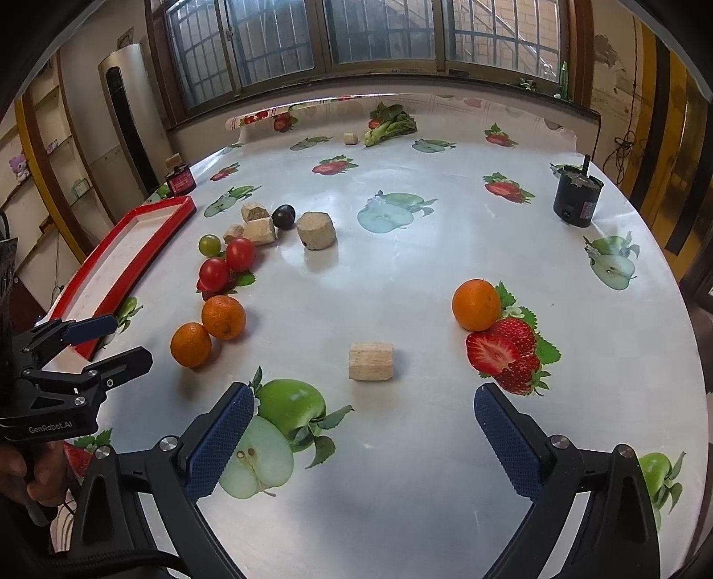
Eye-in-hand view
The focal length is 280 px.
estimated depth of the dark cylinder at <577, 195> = 23 centimetres
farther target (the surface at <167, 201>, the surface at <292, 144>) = the surface at <292, 144>
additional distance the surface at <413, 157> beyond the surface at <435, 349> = 22 centimetres
